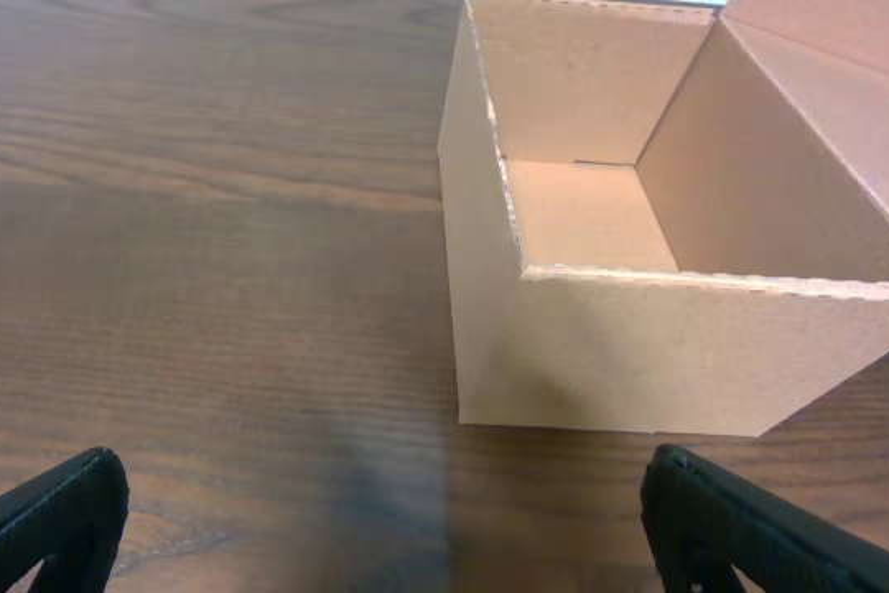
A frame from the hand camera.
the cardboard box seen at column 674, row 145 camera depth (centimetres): 31.0
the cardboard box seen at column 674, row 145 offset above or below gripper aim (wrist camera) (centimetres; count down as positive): -2.1
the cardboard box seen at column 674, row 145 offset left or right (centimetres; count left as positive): -17.1
